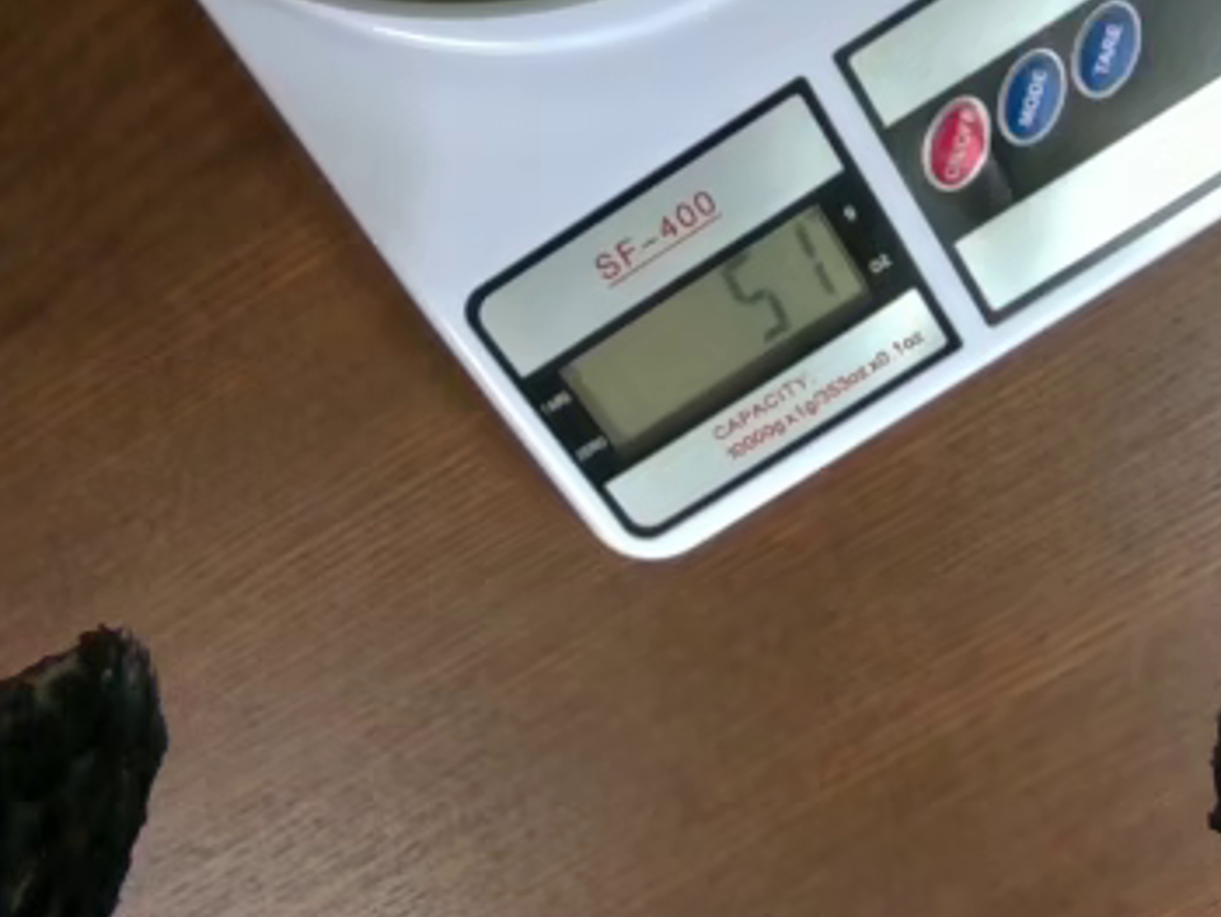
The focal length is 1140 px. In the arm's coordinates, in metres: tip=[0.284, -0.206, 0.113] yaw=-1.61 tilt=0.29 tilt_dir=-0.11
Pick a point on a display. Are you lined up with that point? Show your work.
Display: at (727, 326)
Going straight down, the gripper lands at: (692, 408)
Offset right in the picture ≈ 0.005 m
Offset up in the picture ≈ 0.015 m
Picture right, in the arm's axes = (cos(yaw), sin(yaw)) = (cos(-1.61), sin(-1.61)) = (-0.039, -0.999)
Picture up, in the arm's axes = (-sin(yaw), cos(yaw)) = (0.999, -0.039)
Move = offset right × picture right + offset up × picture up = 0.005 × (-0.039, -0.999) + 0.015 × (0.999, -0.039) = (0.015, -0.006) m
Goal = tip + move = (0.284, -0.206) + (0.015, -0.006) = (0.299, -0.212) m
Distance to move = √(0.015² + (-0.006)²) = 0.016 m
Lined up (within 0.02 m)? 0.016 < 0.02, so yes
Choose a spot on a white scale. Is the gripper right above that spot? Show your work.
White scale: at (744, 186)
Going straight down, the gripper lands at: (692, 408)
Offset right in the picture ≈ 0.008 m
Offset up in the picture ≈ 0.039 m
Picture right, in the arm's axes = (cos(yaw), sin(yaw)) = (cos(-1.61), sin(-1.61)) = (-0.039, -0.999)
Picture up, in the arm's axes = (-sin(yaw), cos(yaw)) = (0.999, -0.039)
Move = offset right × picture right + offset up × picture up = 0.008 × (-0.039, -0.999) + 0.039 × (0.999, -0.039) = (0.039, -0.010) m
Goal = tip + move = (0.284, -0.206) + (0.039, -0.010) = (0.323, -0.216) m
Distance to move = √(0.039² + (-0.010)²) = 0.040 m
Lined up (within 0.02 m)? 0.040 ≥ 0.02, so no
